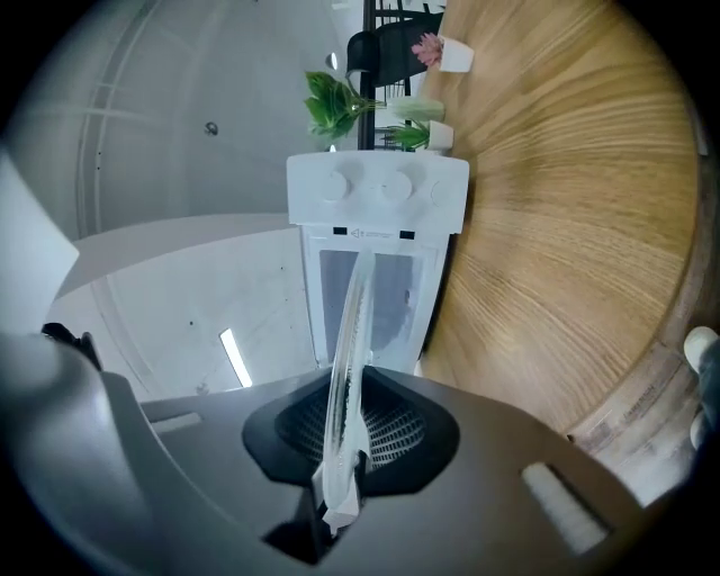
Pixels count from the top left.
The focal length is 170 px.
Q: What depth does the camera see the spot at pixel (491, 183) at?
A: 0.14 m
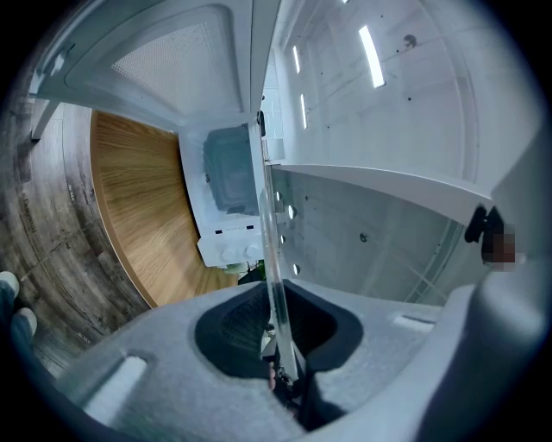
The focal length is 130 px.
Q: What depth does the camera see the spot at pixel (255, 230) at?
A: 0.40 m
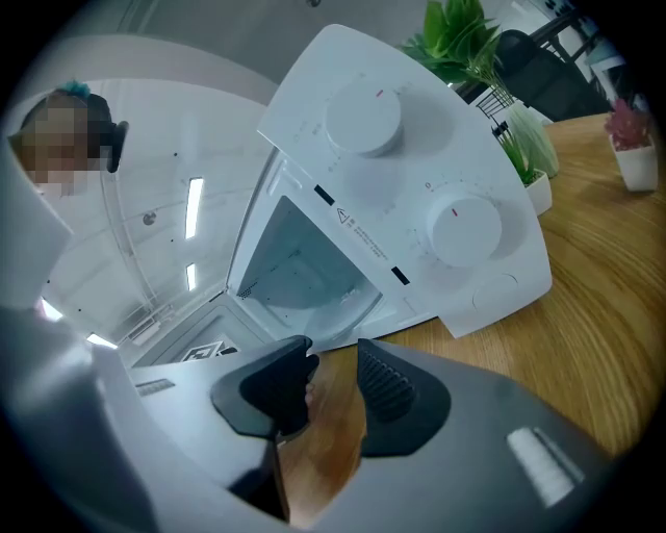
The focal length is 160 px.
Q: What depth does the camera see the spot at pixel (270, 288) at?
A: 0.38 m
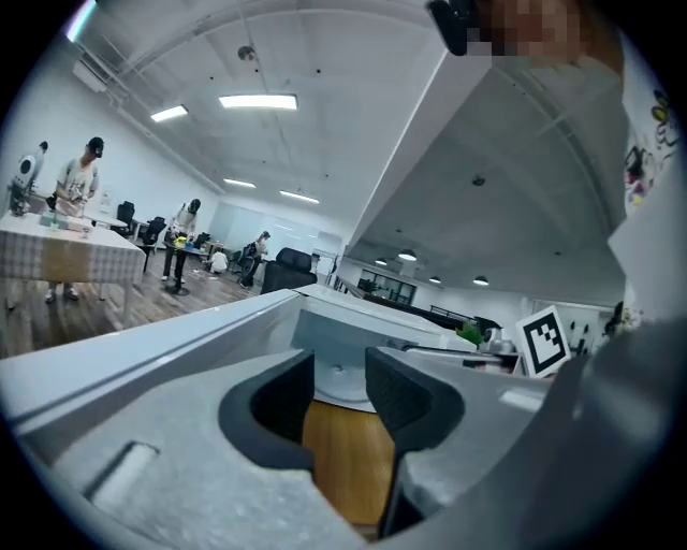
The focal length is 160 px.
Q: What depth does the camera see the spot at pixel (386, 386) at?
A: 0.09 m
